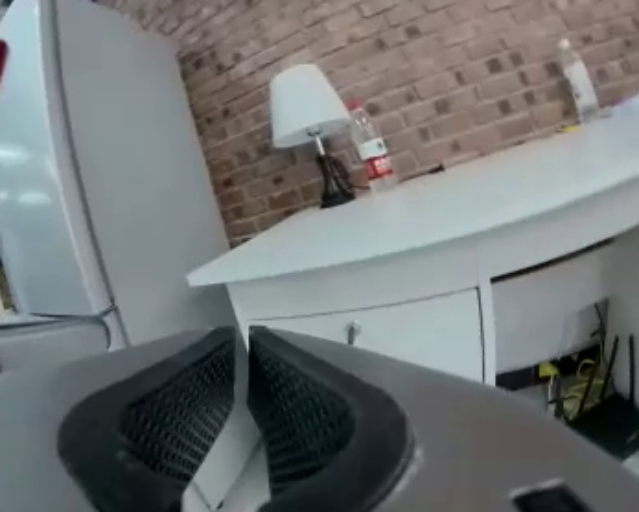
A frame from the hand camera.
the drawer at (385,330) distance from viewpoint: 35.6 centimeters
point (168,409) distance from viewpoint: 6.5 centimeters
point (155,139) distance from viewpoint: 60.7 centimeters
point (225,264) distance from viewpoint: 35.1 centimeters
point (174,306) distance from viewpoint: 61.7 centimeters
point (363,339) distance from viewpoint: 36.6 centimeters
